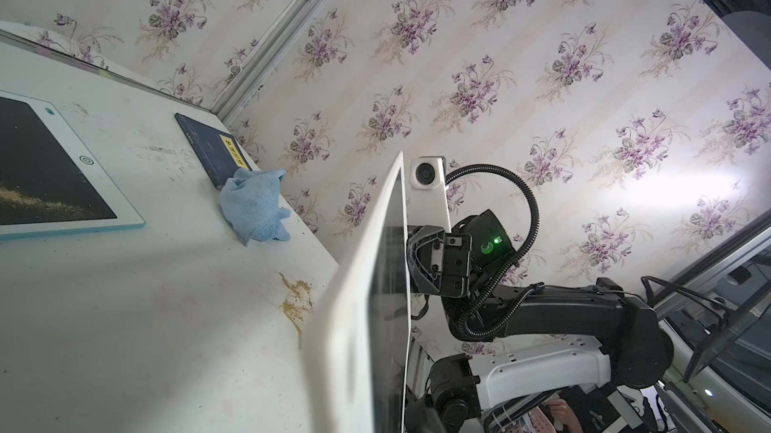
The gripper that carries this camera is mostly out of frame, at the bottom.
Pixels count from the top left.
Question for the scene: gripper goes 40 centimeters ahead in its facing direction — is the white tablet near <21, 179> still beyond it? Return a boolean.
False
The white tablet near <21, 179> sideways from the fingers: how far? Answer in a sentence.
The left/right gap between the gripper fingers and the white tablet near <21, 179> measures 356 millimeters left.
